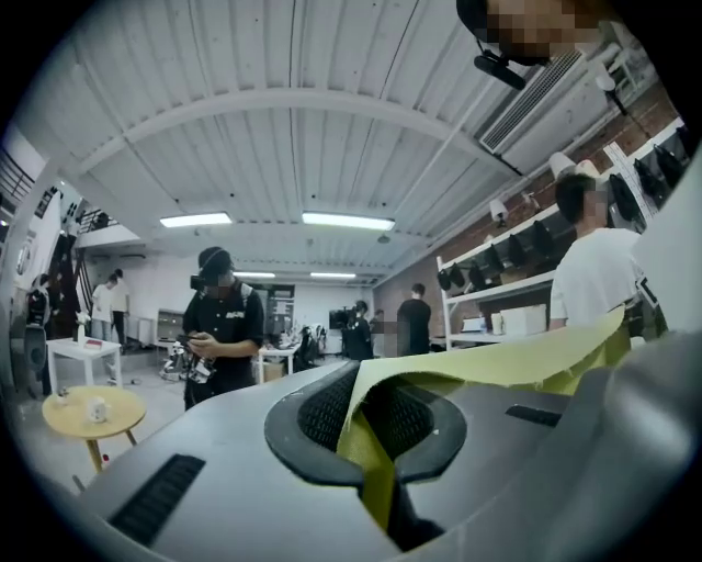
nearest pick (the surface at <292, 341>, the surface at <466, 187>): The surface at <466, 187>
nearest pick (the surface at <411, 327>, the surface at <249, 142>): The surface at <249, 142>
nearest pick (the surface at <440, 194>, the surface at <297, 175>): The surface at <297, 175>
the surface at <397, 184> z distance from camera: 1.90 meters
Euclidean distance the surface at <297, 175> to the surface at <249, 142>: 0.64 meters
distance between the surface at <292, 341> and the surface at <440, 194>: 3.99 meters
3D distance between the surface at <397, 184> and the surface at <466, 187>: 0.97 meters
